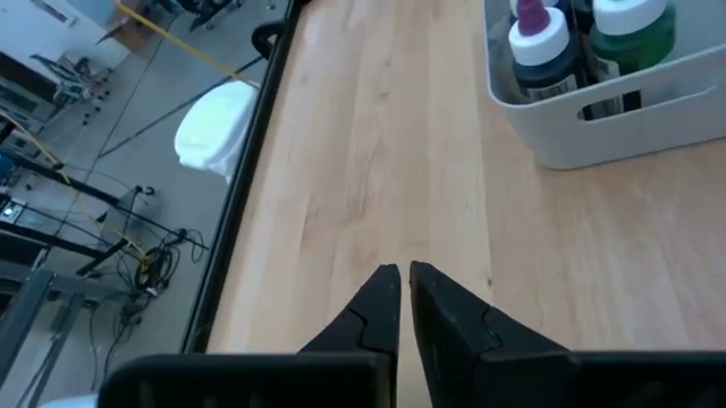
Query: Check if the tray at [590, 135] is closer to camera than the point at [310, 161].
Result: yes
Query: Check if the point at [494, 289] is closer to camera than the point at [50, 167].
Result: yes
Query: Check if the point at [572, 241] is closer to camera than the point at [172, 60].
Result: yes
Query: Check if the point at [491, 193] is closer to camera than the point at [383, 316].
Result: no
